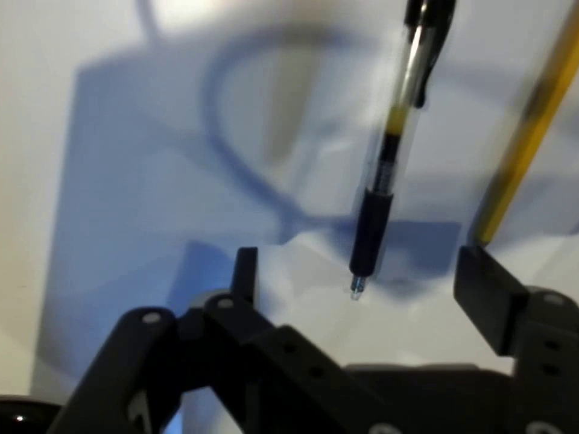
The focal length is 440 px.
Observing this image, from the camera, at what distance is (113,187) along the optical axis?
17.9 cm

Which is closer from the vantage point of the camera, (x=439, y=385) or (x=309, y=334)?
(x=439, y=385)

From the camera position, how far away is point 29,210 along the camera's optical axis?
0.185 metres

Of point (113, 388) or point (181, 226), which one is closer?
point (113, 388)

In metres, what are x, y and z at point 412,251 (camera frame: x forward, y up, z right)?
(0.192, -0.015, 0.053)

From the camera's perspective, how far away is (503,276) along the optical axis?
0.448 ft

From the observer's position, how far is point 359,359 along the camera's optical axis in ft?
0.738

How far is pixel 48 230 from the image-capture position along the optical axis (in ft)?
0.623

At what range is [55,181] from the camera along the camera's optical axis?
0.585 ft

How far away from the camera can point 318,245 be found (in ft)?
0.627

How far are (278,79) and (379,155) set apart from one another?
0.046 meters

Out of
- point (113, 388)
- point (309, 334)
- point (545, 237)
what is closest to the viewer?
point (113, 388)

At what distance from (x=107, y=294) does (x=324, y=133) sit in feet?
0.419

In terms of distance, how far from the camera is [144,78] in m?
0.157

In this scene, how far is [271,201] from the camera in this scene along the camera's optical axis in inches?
7.12

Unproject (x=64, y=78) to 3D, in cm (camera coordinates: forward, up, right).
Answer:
(15.8, 5.0, -8.1)

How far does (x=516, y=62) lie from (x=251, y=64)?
0.090 meters

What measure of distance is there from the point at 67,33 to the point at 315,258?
128 millimetres

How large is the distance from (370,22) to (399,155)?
0.048 metres

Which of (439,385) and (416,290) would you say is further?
(416,290)

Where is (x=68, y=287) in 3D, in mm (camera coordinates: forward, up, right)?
(206, -34, -105)

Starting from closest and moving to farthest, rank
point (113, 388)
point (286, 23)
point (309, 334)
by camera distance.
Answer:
point (113, 388) → point (286, 23) → point (309, 334)
